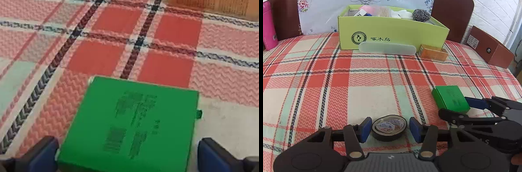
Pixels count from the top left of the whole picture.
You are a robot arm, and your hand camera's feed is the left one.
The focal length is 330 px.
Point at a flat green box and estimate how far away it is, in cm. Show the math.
Location: (133, 136)
Edge pixels: (72, 121), (191, 149)
Size in pixels = sqrt((191 - 72)^2 + (149 - 121)^2) = 122 px
Real size ≈ 5.5 cm
Depth = focal length * real size / size in pixels = 330 * 5.5 / 122 = 14.9 cm
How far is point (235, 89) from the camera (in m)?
0.204
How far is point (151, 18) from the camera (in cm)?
26.5
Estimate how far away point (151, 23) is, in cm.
25.9
